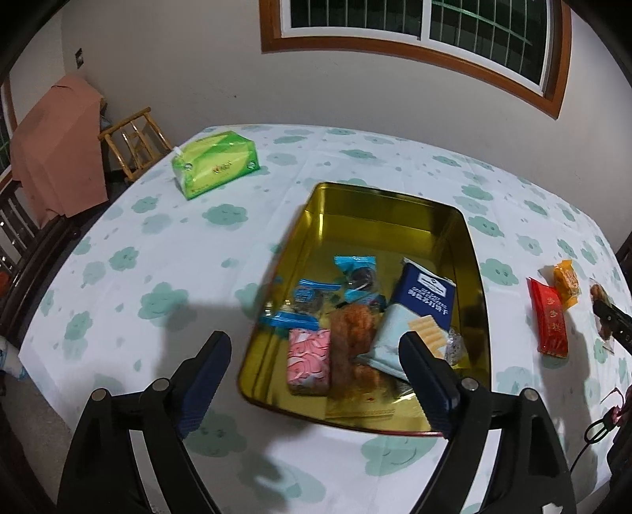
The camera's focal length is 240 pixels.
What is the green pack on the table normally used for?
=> wiping or cleaning
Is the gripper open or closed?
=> The gripper is open.
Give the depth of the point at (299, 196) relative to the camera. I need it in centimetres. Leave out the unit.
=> 33.6
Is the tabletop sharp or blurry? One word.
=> Sharp
